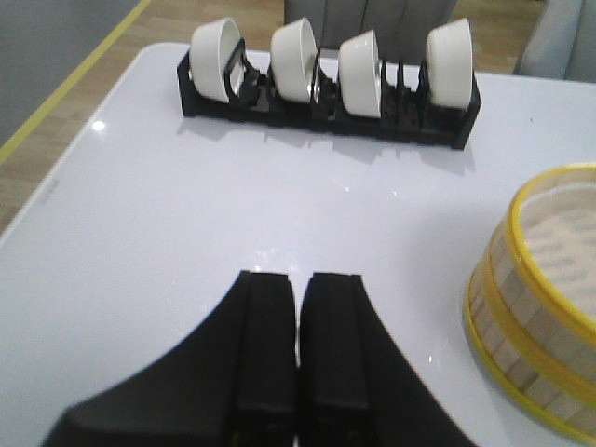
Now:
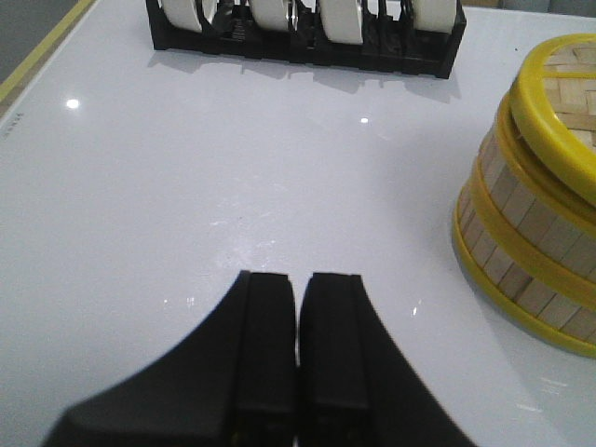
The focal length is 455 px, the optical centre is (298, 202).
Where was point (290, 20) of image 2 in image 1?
[311, 93]
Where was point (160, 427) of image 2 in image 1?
on the gripper
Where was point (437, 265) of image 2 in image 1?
[448, 349]
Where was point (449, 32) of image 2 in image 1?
[465, 109]
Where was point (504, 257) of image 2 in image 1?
[512, 350]
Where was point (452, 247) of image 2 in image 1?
[463, 330]
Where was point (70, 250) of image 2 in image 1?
[101, 323]
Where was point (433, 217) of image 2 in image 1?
[445, 297]
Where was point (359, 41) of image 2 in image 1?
[377, 115]
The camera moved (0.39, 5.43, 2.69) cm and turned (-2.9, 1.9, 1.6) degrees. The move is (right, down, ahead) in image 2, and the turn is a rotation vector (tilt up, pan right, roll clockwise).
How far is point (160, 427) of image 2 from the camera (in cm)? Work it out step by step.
Match in image 1: it moves with the camera, so can't triangulate
Depth: about 6.2 cm
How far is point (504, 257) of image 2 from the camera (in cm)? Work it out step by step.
Match in image 1: (512, 350)
Lens distortion: small
Corrected for the turn = (512, 350) rotated by (2.9, -1.9, -1.6) degrees = (495, 317)
Parallax in y = 317 - 257 = 60 px
Pixels from centre = 317 - 202 = 115 px
Depth = (focal length * move down - pixels from centre * move ahead) / parallax = (455 * 5.43 - 115 * 2.69) / 60 = (2470.65 - 309.35) / 60 = 2161.3 / 60 = 36.0 cm
